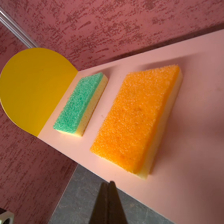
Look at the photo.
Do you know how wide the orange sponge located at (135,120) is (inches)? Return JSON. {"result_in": 3}
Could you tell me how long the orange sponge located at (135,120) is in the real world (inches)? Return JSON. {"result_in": 5}
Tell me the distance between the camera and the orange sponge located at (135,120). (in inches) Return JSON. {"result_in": 6}
